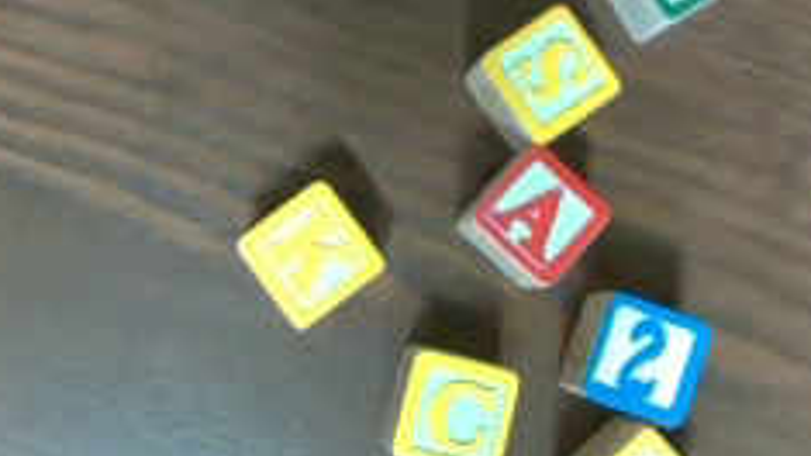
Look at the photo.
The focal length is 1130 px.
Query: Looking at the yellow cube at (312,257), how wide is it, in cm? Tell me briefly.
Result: The yellow cube at (312,257) is approximately 2.9 cm in width.
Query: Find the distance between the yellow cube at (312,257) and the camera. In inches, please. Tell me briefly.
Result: From the viewpoint of this photo, the yellow cube at (312,257) is 12.0 in away.
